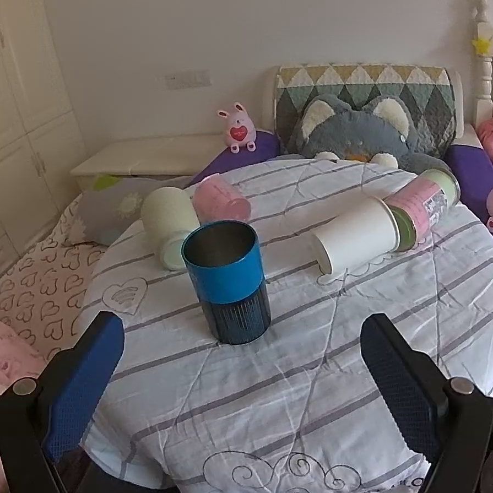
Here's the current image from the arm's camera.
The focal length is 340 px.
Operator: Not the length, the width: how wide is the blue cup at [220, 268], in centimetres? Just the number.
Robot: 6.2
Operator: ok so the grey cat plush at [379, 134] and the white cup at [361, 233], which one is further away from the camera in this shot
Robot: grey cat plush
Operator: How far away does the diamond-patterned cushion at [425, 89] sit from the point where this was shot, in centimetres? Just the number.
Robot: 96.2
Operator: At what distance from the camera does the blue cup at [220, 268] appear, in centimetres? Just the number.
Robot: 26.7
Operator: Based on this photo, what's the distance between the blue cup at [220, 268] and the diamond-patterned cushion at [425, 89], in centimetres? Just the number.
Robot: 107.4
